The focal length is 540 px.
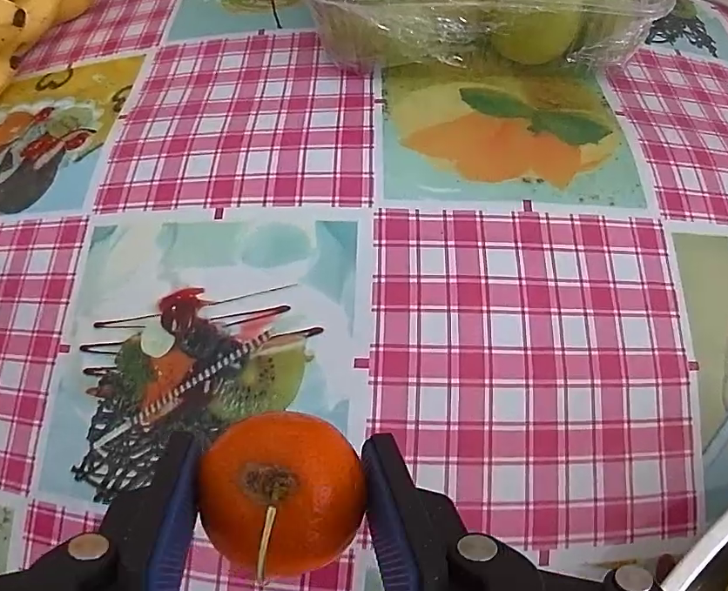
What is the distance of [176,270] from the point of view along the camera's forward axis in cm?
20.0

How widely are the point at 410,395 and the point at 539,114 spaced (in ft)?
0.467

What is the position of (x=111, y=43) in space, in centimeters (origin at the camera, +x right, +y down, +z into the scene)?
(-14.9, -15.7, 27.6)

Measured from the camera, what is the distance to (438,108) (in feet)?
0.754

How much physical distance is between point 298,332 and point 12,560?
14.2cm

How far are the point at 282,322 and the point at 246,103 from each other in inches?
4.58

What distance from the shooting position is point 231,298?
19.4 centimetres

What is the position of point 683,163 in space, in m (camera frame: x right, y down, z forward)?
(0.151, -0.061, 0.213)

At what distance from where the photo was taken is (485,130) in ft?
0.732

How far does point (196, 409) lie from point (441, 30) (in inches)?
7.24

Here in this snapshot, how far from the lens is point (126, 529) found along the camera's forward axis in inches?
3.07

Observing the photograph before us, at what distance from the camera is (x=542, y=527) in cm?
15.5

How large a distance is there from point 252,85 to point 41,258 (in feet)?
0.431

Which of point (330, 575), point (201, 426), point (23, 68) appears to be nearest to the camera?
point (330, 575)

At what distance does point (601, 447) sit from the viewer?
0.545 feet

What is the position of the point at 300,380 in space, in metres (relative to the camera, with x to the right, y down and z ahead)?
(-0.021, 0.029, 0.180)

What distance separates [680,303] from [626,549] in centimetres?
9.5

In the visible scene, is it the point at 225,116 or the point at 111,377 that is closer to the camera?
the point at 111,377

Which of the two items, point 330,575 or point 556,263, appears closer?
point 330,575

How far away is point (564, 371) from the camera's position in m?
0.177

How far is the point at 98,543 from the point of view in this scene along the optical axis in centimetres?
7.1

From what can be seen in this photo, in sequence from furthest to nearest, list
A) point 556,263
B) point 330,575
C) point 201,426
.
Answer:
point 556,263, point 201,426, point 330,575

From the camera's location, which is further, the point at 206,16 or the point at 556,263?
the point at 206,16
